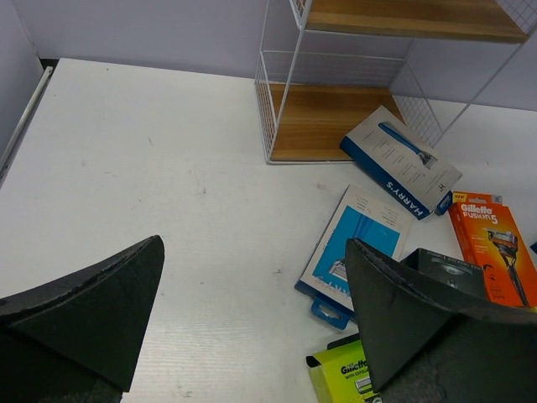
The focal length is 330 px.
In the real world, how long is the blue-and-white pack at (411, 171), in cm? Probably 18.5 centimetres.
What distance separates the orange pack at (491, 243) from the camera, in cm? 51.9 centimetres from the camera.
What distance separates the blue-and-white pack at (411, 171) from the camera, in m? Somewhere near 0.549 metres.
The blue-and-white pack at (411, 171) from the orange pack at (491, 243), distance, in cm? I'd say 16.6 centimetres.
